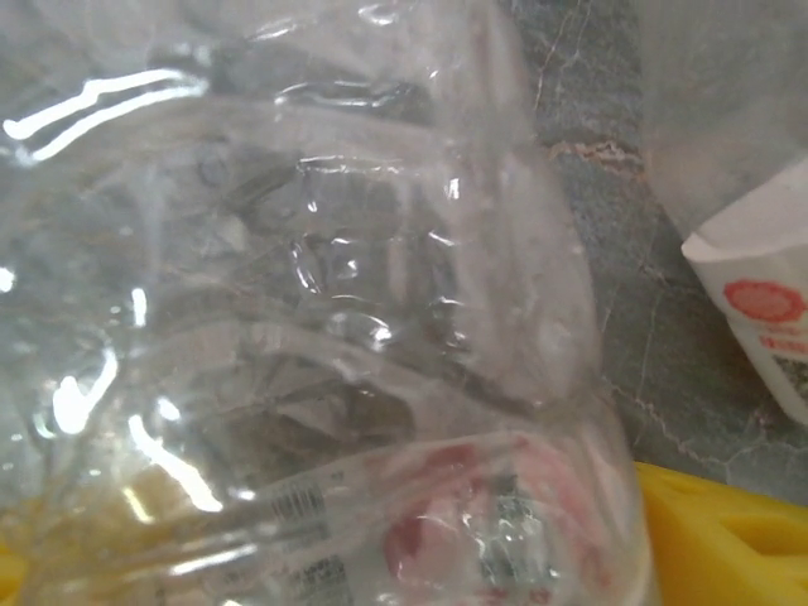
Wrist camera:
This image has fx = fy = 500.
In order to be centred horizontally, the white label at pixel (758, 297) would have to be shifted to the left.
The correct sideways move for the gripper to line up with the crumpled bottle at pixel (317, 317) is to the left.
